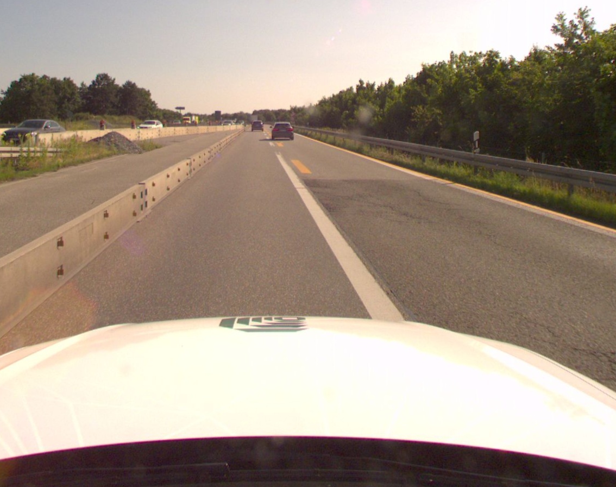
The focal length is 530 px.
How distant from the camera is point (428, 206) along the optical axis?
9.82 meters

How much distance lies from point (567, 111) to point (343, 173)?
8.42 metres

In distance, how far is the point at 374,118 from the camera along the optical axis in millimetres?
43253

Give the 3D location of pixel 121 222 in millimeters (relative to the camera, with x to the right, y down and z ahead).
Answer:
(-2559, -280, 7094)

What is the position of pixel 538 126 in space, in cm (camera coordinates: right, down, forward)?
(851, -437, 2019)

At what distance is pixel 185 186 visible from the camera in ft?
39.7

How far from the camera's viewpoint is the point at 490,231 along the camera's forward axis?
7.77 metres

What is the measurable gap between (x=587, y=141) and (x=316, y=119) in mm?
60295

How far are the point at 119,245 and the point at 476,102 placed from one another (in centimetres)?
1944

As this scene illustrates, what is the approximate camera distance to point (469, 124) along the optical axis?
2613 centimetres

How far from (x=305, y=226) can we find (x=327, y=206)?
1910mm

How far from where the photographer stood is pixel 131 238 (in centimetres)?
678

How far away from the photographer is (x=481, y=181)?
13.0 meters

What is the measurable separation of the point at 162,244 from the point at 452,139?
2407 centimetres

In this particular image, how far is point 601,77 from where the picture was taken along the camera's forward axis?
1690cm

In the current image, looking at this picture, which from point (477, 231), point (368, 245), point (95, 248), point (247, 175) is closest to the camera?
point (95, 248)

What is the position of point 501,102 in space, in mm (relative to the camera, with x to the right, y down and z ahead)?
(7886, -5753, 21892)

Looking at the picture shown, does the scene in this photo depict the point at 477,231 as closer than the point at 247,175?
Yes

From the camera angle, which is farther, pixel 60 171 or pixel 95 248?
pixel 60 171

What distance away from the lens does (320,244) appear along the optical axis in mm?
6598

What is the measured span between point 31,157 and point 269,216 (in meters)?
11.9

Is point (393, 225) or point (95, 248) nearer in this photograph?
point (95, 248)

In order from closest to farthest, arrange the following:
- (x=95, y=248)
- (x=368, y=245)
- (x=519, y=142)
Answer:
(x=95, y=248), (x=368, y=245), (x=519, y=142)
